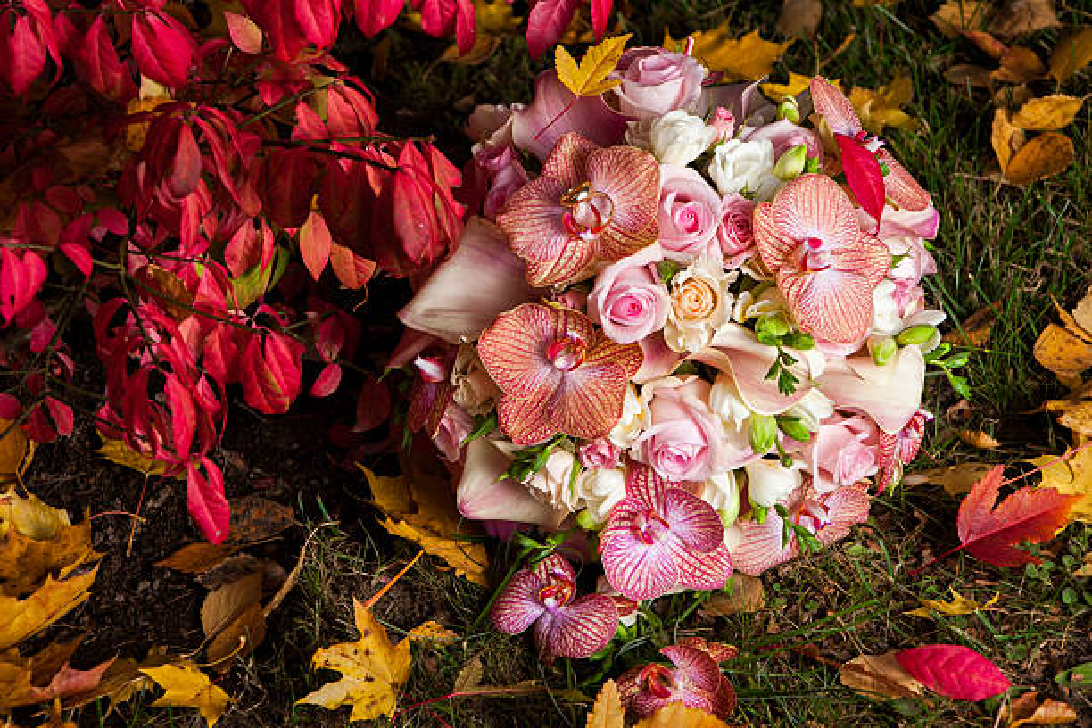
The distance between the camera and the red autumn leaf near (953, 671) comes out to 0.839 m.
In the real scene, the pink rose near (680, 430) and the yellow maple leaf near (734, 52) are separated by 0.367 m, point to point.
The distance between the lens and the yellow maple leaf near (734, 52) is 1.027 m.
